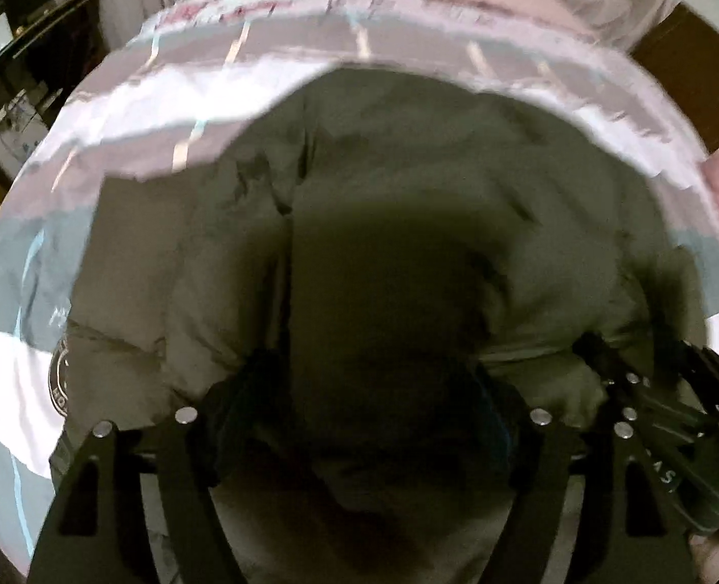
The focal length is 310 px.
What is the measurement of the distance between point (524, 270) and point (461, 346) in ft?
0.14

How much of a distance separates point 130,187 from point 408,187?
0.704 feet

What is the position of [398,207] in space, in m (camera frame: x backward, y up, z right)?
(-0.122, 0.034, 0.016)

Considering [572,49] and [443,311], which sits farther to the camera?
[572,49]

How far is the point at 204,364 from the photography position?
12.0 cm

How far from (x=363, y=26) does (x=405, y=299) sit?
52.0 centimetres

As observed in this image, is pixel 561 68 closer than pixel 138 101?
No

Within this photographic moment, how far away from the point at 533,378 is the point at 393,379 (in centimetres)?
6.8

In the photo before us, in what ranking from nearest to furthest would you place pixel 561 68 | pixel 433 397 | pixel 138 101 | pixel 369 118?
pixel 433 397, pixel 369 118, pixel 138 101, pixel 561 68

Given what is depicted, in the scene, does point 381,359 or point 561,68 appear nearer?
point 381,359

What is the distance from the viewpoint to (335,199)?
0.404 feet

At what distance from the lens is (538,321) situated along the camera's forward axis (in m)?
0.12

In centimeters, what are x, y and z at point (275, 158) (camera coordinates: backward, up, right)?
(-13.7, 6.4, -4.0)

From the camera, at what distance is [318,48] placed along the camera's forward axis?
1.114 ft

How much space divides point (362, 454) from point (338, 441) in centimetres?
1.1

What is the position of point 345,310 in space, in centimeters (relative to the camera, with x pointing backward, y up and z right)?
(-11.5, -0.7, -0.5)

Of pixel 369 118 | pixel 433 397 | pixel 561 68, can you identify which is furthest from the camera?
pixel 561 68

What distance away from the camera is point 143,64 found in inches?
12.83

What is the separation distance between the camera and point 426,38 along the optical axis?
395 millimetres

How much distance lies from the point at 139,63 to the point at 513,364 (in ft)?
2.14

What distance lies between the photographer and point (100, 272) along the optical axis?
16.1cm

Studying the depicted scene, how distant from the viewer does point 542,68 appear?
0.41 meters

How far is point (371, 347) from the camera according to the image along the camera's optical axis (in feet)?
0.37
